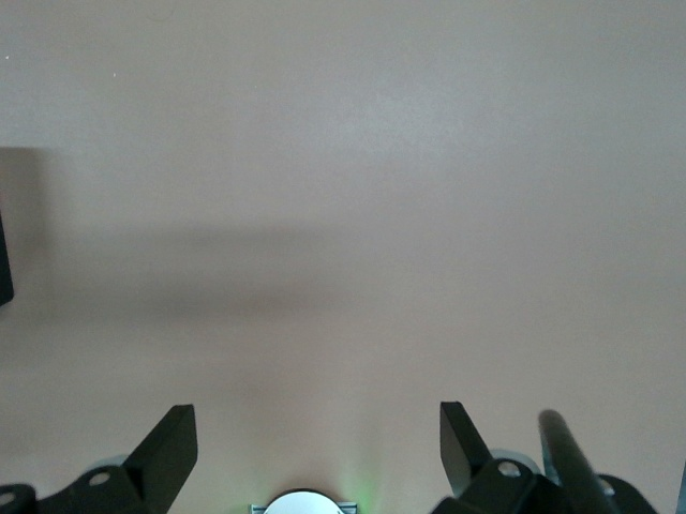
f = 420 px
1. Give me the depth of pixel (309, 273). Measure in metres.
0.630
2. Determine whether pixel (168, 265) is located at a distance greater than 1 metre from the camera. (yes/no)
No.
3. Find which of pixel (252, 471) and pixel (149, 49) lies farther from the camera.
pixel (252, 471)
